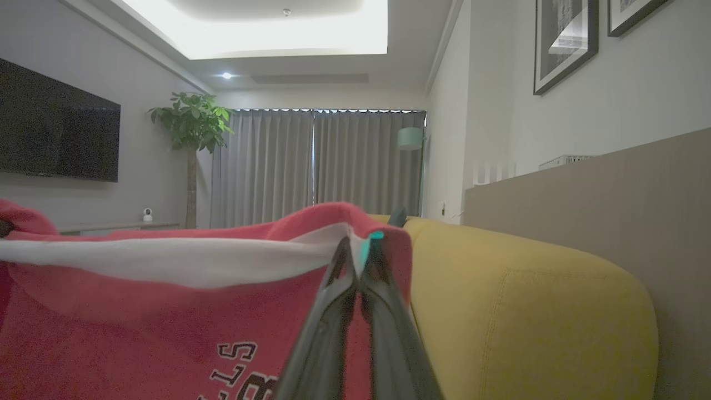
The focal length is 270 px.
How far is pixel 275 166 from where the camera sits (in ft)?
12.899

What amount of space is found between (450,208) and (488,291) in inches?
64.29

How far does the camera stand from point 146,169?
2896mm

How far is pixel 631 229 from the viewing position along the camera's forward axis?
520 mm

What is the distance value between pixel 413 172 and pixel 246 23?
8.281ft

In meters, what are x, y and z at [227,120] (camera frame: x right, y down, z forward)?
(-1.640, -1.304, 3.475)

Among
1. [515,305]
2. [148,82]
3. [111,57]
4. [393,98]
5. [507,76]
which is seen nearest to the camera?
[515,305]

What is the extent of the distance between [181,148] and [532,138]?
3.694 meters

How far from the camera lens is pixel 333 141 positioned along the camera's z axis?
384.7 centimetres

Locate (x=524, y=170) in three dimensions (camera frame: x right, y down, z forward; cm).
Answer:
(94.4, -28.9, 152.4)

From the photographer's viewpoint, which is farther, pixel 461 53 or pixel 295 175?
pixel 295 175

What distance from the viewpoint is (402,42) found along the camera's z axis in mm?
2689

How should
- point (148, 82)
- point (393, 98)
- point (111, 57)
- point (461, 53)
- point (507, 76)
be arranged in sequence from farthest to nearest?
point (393, 98)
point (148, 82)
point (111, 57)
point (461, 53)
point (507, 76)

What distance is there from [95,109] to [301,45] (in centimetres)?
201.9

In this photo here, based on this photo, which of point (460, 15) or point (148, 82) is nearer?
point (460, 15)

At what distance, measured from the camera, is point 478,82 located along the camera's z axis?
5.675 feet

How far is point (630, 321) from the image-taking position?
41.8 centimetres

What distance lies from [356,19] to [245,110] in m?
2.150

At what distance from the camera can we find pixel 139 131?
2.767 meters

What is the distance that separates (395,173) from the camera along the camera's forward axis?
377.4 cm

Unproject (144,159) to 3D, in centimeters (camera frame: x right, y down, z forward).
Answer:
(-224.3, -67.0, 284.8)

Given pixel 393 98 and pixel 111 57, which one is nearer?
pixel 111 57

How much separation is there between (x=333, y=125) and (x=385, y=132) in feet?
2.419
